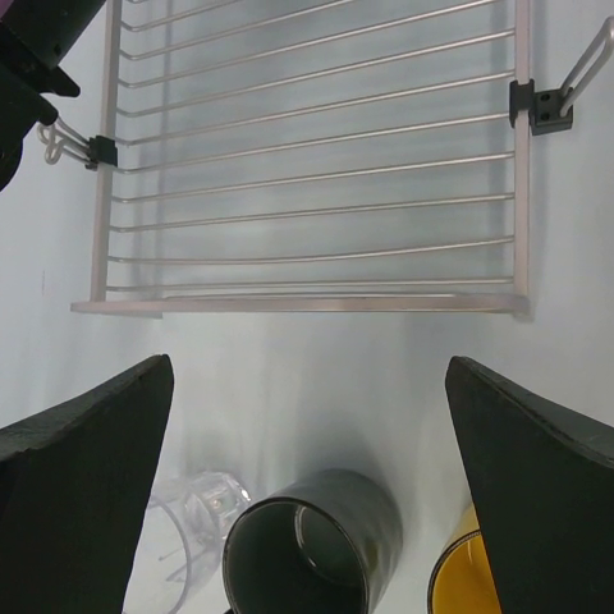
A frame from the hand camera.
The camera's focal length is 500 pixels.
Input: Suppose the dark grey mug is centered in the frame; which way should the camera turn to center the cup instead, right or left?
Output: Right.
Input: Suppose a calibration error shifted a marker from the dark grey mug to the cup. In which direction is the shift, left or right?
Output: Right.
